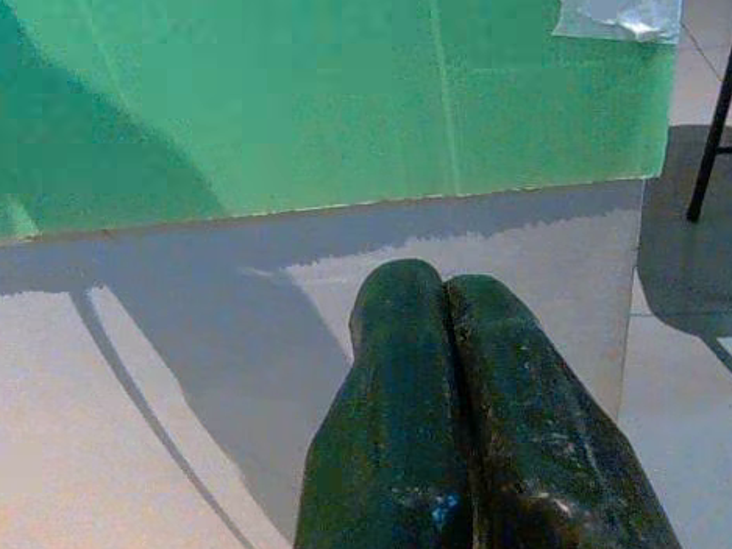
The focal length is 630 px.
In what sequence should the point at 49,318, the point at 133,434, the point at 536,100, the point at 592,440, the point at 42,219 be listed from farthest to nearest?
the point at 133,434 → the point at 49,318 → the point at 42,219 → the point at 536,100 → the point at 592,440

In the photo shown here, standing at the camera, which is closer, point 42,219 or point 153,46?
point 153,46

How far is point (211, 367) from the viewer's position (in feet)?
1.16

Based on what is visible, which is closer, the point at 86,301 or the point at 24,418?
the point at 86,301

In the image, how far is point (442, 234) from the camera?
0.27 metres

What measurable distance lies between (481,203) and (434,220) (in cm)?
2.1

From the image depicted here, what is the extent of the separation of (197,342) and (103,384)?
83 mm

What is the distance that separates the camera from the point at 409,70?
0.703 feet

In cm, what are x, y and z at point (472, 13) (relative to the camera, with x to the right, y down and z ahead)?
(3.4, -8.4, 19.8)

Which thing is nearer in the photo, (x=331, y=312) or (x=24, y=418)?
(x=331, y=312)

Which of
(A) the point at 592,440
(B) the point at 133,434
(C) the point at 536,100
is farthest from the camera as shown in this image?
(B) the point at 133,434

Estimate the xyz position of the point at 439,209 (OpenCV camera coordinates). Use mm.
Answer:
(30, -26, 257)

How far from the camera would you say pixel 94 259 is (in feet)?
1.02

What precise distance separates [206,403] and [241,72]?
21.8 cm

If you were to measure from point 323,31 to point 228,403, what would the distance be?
23.6cm

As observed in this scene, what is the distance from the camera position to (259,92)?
0.749 feet

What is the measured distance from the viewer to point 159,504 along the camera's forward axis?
0.47 m

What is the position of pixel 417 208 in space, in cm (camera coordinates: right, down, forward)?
(2.2, -2.7, 25.9)

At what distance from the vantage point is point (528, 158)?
228 mm

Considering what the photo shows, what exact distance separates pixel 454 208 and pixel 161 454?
0.28 metres

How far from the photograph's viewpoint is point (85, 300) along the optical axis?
1.090 ft

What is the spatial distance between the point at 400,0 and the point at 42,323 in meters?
0.27

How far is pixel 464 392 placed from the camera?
0.07m
